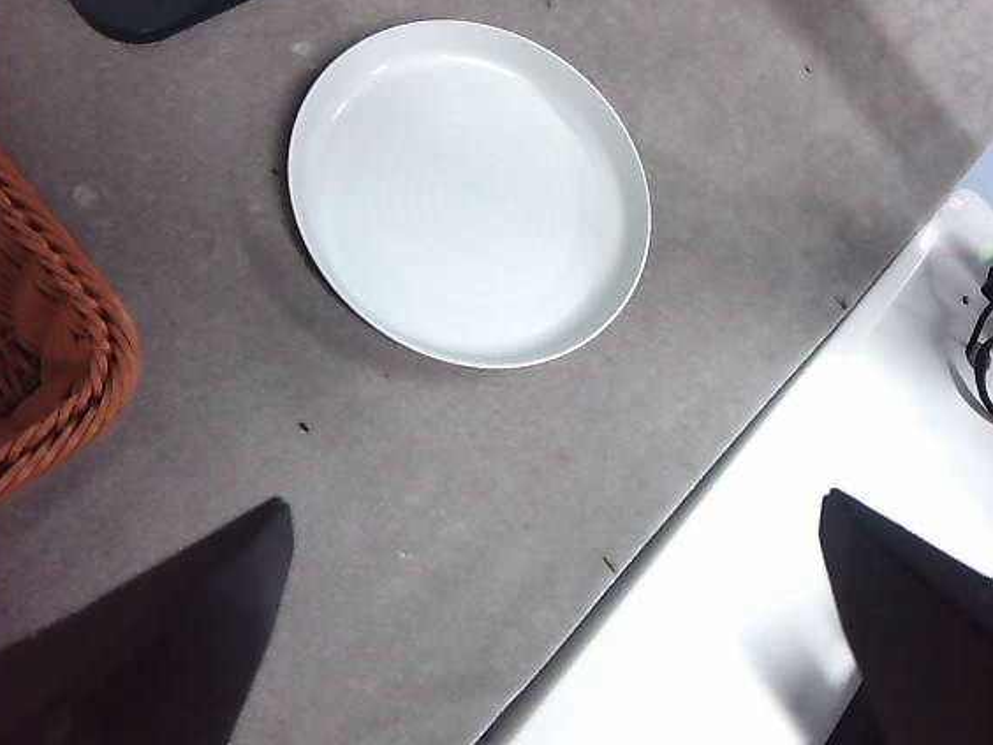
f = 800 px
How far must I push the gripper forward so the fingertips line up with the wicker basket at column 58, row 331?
168 mm forward.

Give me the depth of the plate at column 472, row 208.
Around 413 mm.

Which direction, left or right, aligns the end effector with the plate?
My answer: left.

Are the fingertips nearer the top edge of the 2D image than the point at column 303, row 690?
Yes.

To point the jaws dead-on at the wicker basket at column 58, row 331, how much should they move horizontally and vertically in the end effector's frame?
The gripper should go 183 mm left and 34 mm down.

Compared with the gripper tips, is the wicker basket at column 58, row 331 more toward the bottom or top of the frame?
The wicker basket at column 58, row 331 is nearer the top of the frame than the gripper tips.

